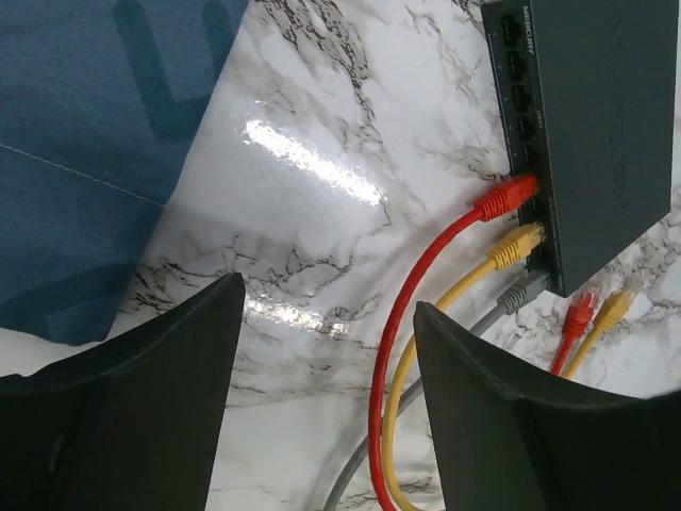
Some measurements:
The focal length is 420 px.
| depth to the red plug near 516,191 (inches) | 8 |
| depth at the yellow plug near 615,308 (inches) | 11 |
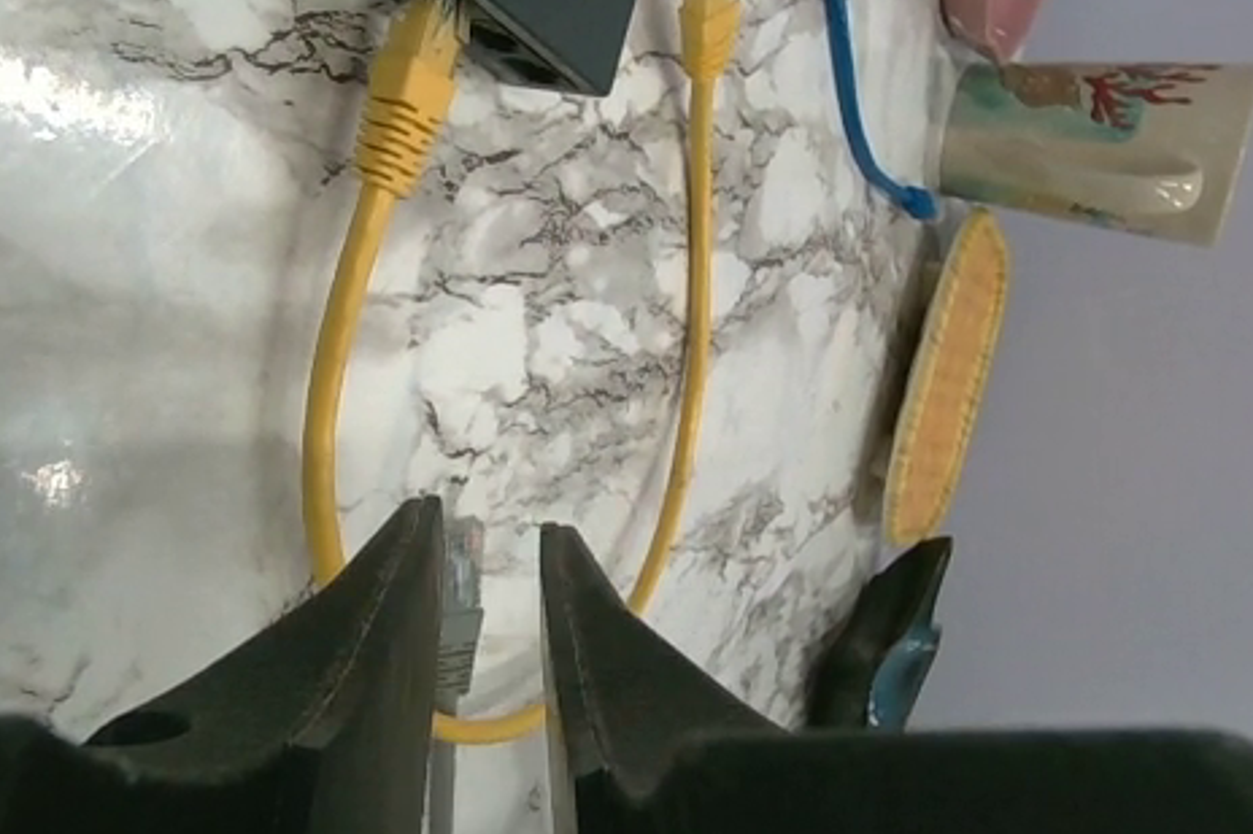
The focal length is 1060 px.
| depth to the mug (inches) | 20 |
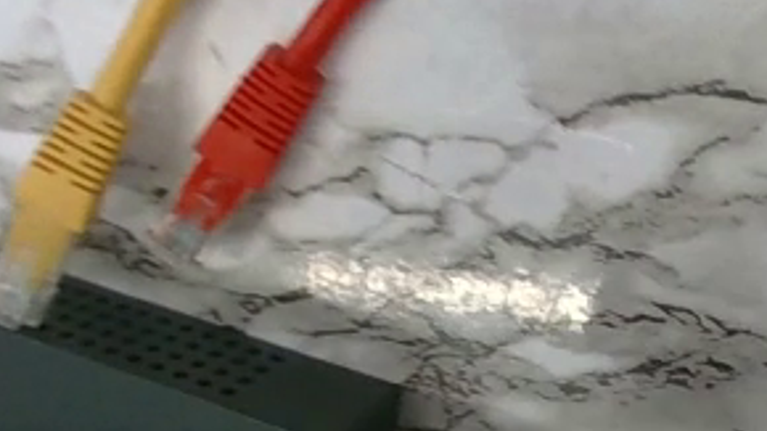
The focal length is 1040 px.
| depth to the yellow plug near 56,199 (inches) | 7 |
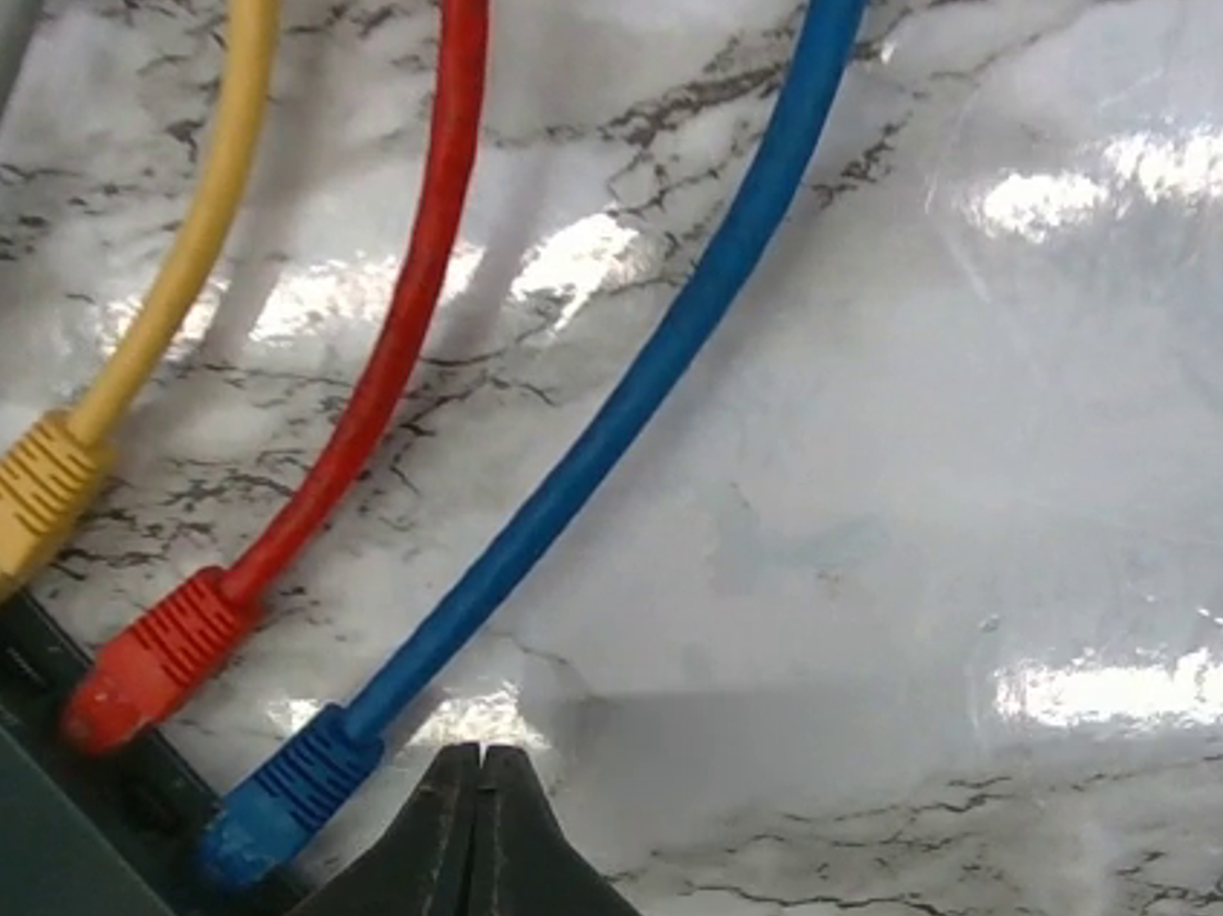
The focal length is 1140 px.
| depth to the red plug near 140,677 (inches) | 6 |
